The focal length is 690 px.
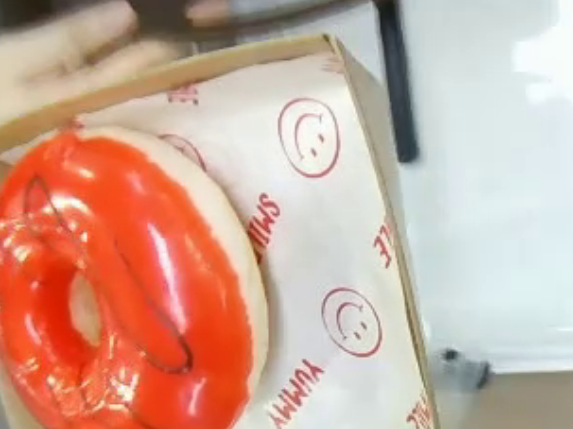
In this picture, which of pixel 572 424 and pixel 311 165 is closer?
pixel 311 165

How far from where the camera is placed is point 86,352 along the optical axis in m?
0.17

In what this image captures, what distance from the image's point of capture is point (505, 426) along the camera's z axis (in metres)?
0.53

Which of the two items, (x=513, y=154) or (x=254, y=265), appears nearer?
(x=254, y=265)

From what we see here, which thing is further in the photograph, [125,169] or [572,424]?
[572,424]

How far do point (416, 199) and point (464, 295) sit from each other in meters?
0.08

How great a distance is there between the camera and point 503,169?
48.4 cm

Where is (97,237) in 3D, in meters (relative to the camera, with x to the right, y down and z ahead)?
(-0.040, 0.004, 0.143)

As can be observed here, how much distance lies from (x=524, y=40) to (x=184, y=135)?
37.0 centimetres

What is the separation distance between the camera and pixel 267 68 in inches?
5.90

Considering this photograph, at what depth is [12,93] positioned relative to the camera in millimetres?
296

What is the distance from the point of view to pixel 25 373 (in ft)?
0.55

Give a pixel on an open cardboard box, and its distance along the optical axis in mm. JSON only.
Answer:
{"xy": [354, 206], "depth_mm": 148}

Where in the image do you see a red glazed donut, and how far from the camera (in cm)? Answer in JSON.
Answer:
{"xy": [121, 301], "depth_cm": 14.2}

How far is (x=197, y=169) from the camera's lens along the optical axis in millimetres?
155

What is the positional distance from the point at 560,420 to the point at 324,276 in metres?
0.45

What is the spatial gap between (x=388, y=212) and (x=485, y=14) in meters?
0.38

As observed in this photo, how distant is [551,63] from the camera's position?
45.8 cm

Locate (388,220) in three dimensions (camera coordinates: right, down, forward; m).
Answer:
(0.021, 0.001, 0.141)
